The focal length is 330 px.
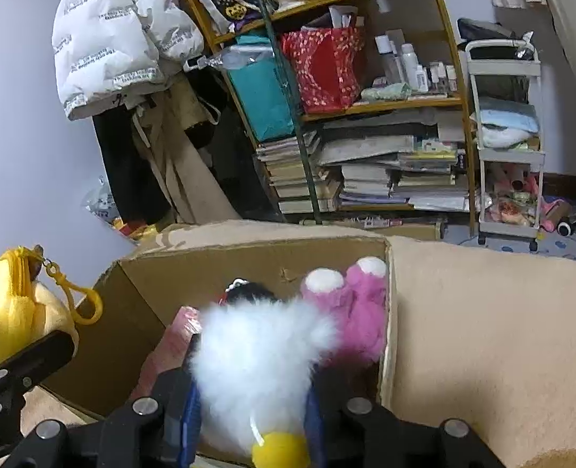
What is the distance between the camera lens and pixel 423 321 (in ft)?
0.879

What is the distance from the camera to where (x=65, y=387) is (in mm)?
203

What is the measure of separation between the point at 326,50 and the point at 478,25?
42.1cm

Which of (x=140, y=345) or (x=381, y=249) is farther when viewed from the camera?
(x=140, y=345)

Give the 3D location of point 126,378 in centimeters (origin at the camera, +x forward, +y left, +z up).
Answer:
(27.2, 15.7, -14.2)

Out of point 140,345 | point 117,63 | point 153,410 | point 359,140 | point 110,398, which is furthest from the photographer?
point 359,140

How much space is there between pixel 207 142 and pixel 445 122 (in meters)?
0.809

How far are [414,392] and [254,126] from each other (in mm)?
908

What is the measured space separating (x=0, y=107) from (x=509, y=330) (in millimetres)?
1469

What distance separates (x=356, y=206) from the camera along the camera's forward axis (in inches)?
41.29

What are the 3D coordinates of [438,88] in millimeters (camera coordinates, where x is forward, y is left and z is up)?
(786, -430, 409)

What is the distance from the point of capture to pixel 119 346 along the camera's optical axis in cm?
27.0

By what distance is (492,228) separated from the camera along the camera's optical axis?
85.3cm

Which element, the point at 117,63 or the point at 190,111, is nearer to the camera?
the point at 117,63

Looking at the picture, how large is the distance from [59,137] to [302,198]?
3.150ft

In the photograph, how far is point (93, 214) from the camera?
1.081 meters

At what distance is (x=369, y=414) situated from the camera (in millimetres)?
72

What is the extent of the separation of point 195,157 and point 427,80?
2.581ft

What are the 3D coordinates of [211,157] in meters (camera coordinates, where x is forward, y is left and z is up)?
(1.166, 0.279, 0.285)

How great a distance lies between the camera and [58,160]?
3.313 ft

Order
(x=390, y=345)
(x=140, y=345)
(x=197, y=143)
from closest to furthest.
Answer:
(x=390, y=345) < (x=140, y=345) < (x=197, y=143)

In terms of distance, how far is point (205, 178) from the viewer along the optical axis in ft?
3.653

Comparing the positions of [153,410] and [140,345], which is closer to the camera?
[153,410]
